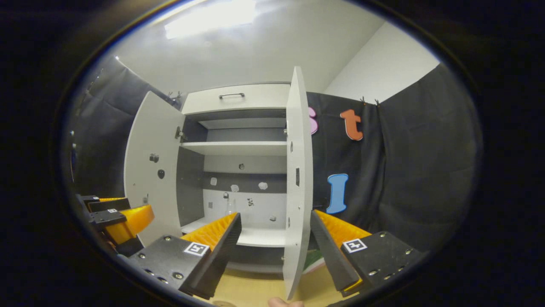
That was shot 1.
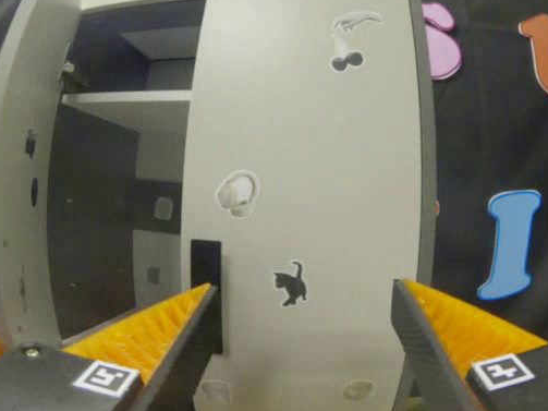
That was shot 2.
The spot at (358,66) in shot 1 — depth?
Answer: About 1055 mm from the camera.
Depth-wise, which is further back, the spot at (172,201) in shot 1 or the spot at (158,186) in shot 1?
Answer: The spot at (172,201) in shot 1 is the farther one.
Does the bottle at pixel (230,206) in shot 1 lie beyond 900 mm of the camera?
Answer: No
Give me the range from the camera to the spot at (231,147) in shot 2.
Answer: Depth: 376 mm.
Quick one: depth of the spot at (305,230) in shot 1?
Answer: The camera is 191 mm from the spot at (305,230) in shot 1.
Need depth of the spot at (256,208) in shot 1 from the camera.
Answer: Estimated at 740 mm.
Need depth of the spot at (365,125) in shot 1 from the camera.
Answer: Estimated at 835 mm.
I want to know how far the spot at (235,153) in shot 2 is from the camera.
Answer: Maybe 376 mm.
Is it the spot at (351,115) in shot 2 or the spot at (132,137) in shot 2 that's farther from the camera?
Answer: The spot at (132,137) in shot 2 is further away.
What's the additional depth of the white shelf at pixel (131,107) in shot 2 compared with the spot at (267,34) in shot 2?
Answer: About 94 mm.
